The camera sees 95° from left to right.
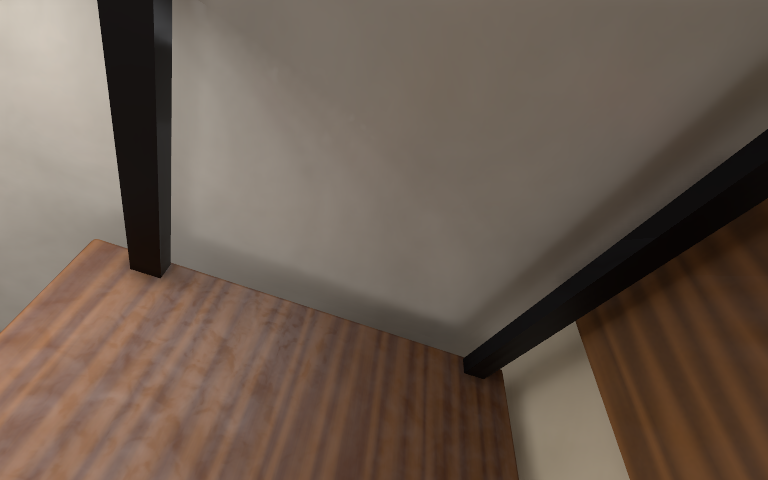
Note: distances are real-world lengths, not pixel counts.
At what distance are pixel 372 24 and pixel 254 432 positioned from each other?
2.320ft

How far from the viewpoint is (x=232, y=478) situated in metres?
0.581

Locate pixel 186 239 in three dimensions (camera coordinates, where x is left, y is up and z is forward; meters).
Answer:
(0.497, 0.001, 0.892)

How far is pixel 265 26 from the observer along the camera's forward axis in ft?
1.772

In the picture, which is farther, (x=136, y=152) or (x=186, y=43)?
(x=186, y=43)

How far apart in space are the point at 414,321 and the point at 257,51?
2.565 feet

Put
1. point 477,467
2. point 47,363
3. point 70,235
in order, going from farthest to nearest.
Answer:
point 70,235, point 477,467, point 47,363

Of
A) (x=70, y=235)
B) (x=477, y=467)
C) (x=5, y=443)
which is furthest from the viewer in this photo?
(x=70, y=235)

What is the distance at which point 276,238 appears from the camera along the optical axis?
859 millimetres

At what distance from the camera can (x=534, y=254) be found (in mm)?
815

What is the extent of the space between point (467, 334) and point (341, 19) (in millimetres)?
877

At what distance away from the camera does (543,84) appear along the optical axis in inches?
22.04

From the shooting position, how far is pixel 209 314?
73.8cm

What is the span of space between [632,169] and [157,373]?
3.063 ft

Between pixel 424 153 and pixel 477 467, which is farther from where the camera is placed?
pixel 477 467

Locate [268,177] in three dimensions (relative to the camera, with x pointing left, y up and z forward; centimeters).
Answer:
(24.0, 13.0, 73.5)

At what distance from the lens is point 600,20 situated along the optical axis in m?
0.495

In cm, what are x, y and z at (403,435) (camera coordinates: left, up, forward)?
(-4.1, -40.9, 74.0)

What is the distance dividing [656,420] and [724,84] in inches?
21.08

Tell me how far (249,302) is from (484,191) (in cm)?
56.1

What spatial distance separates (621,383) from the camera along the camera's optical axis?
25.65 inches

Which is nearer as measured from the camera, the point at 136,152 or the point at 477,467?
the point at 136,152

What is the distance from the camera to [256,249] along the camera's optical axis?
893 millimetres
